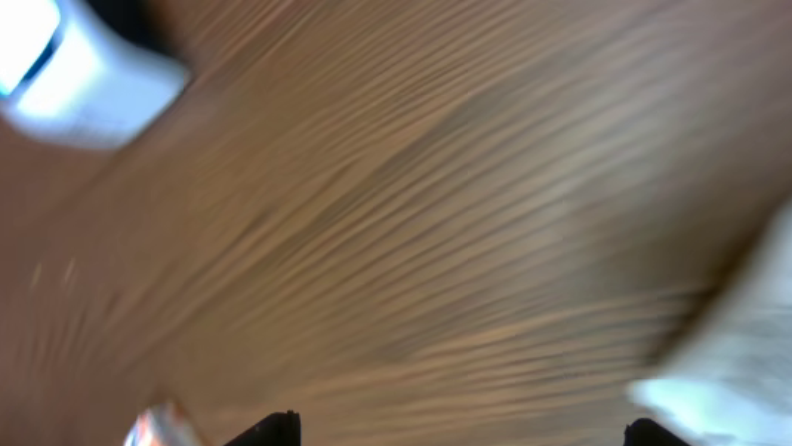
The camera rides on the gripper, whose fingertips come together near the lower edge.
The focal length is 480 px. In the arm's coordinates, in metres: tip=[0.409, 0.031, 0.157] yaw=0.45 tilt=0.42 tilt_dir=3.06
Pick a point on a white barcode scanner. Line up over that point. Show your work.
White barcode scanner: pixel (91, 79)
Spot straight below the gripper: (580, 267)
Gap right in the image ~ -0.291 m
Gap up in the image ~ 0.099 m
Image right, in the arm's axes = (cos(yaw), sin(yaw)) = (cos(0.45), sin(0.45)) = (0.900, 0.435)
Image up, in the arm's axes = (-sin(yaw), cos(yaw)) = (-0.435, 0.900)
Move = gap right * image right + gap up * image up = -0.291 * (0.900, 0.435) + 0.099 * (-0.435, 0.900) = (-0.305, -0.037) m
Target = tip + move = (0.409, 0.031) + (-0.305, -0.037) = (0.104, -0.006) m
Distance to move = sqrt((-0.305)**2 + (-0.037)**2) = 0.307 m
Lined up before the move (within 0.02 m)? 0.307 >= 0.02, so no
